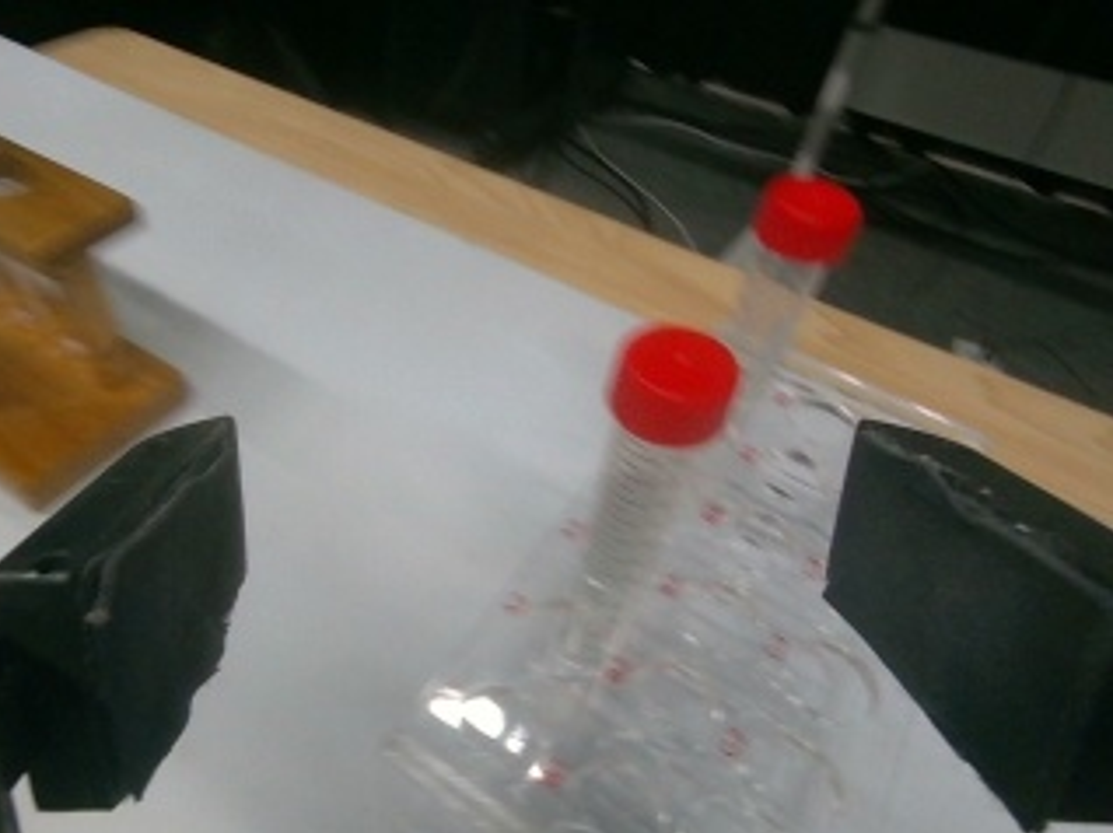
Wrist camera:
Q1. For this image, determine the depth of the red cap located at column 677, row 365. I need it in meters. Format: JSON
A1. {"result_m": 0.13}

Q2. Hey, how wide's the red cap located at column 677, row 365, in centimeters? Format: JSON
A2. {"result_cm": 2}

